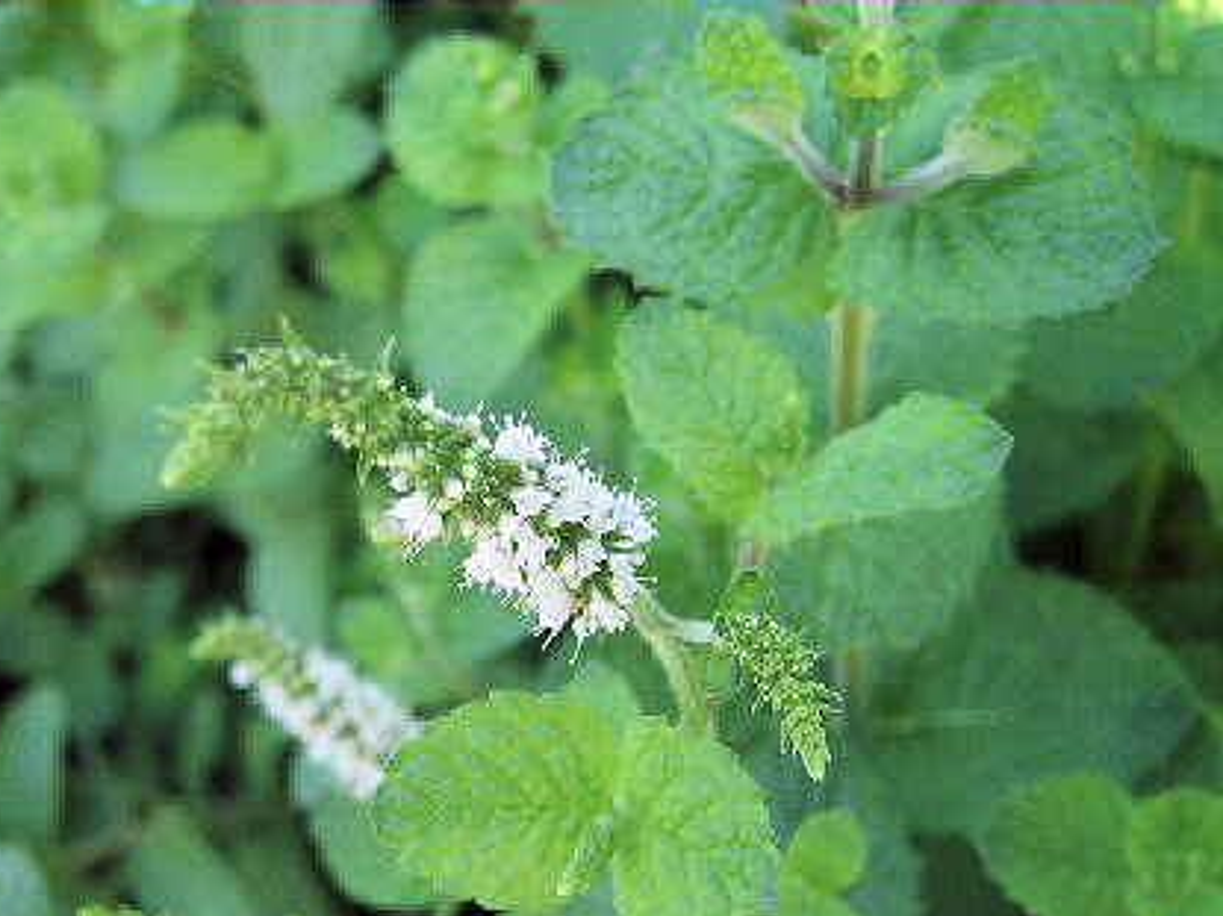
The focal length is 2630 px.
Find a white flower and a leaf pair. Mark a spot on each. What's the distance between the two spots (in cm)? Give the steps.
White flower: at (334, 714), depth ≈ 41.7 cm
Leaf pair: at (582, 814), depth ≈ 33.6 cm
Offset across the image ≈ 3.8 cm
Depth offset = 41.7 - 33.6 = 8.1 cm
Straight-line distance = √(offset across the image² + depth offset²) = √(3.8² + 8.1²) = 8.9 cm
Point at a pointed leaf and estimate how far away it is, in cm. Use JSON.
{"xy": [888, 469], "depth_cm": 33.7}
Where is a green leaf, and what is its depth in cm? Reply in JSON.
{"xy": [1012, 237], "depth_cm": 36.5}
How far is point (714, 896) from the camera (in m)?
0.315
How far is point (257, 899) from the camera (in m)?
0.517
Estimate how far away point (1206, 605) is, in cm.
49.6
